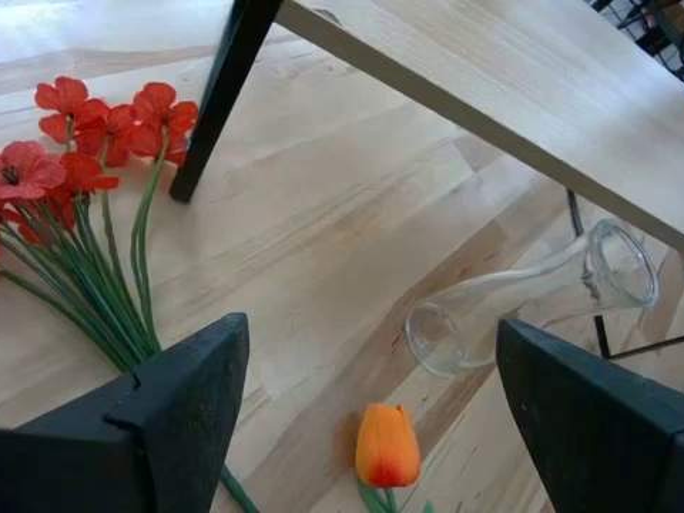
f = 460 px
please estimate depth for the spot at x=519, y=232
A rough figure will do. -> Around 442 millimeters
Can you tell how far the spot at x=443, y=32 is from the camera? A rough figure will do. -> Around 213 millimeters
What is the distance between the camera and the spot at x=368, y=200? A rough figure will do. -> Around 359 millimeters
